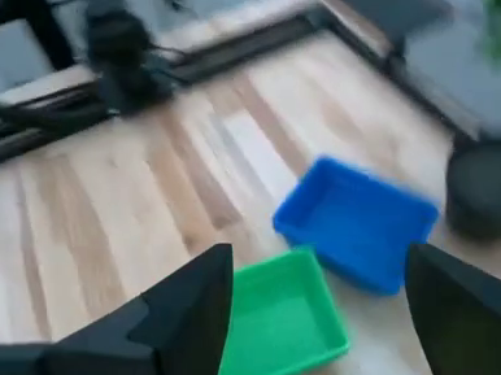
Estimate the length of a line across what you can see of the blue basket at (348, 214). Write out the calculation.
Real size ~ 12.0 cm
Edge pixels: (328, 267), (376, 179)
Apparent size = sqrt((376 - 328)**2 + (267 - 179)**2) = 100 px
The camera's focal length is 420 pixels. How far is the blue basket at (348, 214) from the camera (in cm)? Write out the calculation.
Depth = focal length * real size / apparent size = 420 * 12.0 / 100 = 50.4 cm
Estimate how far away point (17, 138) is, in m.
0.697
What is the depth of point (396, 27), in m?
0.485
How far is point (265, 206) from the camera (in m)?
0.575
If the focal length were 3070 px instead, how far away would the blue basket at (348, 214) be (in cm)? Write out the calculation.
Depth = focal length * real size / apparent size = 3070 * 12.0 / 100 = 368.4 cm
